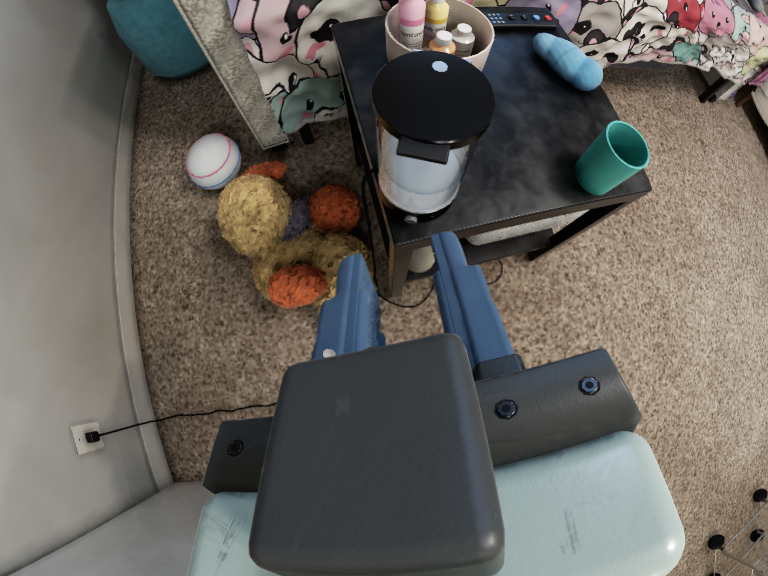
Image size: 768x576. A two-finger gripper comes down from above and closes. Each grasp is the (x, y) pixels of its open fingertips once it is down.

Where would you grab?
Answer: [[594, 129], [637, 180]]

